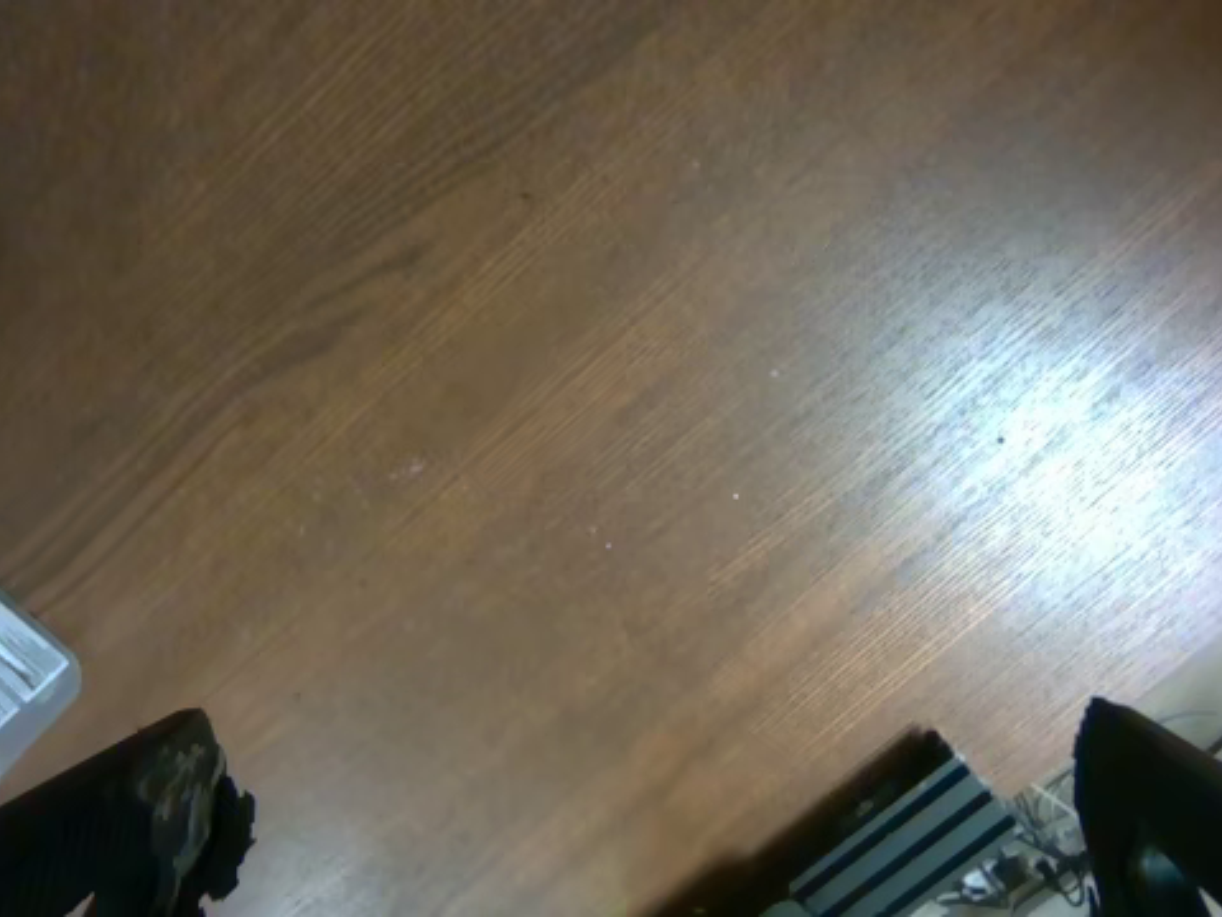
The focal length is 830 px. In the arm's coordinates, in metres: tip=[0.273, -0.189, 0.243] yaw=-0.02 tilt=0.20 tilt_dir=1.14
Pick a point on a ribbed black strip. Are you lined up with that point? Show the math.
Ribbed black strip: pixel (940, 788)
Where the gripper would land: (573, 390)
Error right in the image ≈ 0.173 m
Error up in the image ≈ -0.191 m
Image right, in the arm's axes = (cos(yaw), sin(yaw)) = (cos(-0.02), sin(-0.02)) = (1.000, -0.020)
Image up, in the arm's axes = (-sin(yaw), cos(yaw)) = (0.020, 1.000)
Move = error right · image right + error up · image up = 0.173 · (1.000, -0.020) + (-0.191) · (0.020, 1.000) = (0.169, -0.194) m
New position = tip + move = (0.273, -0.189) + (0.169, -0.194) = (0.442, -0.383) m
Distance to move = √(0.169² + (-0.194)²) = 0.257 m
Lined up (within 0.02 m)? 0.257 ≥ 0.02, so no
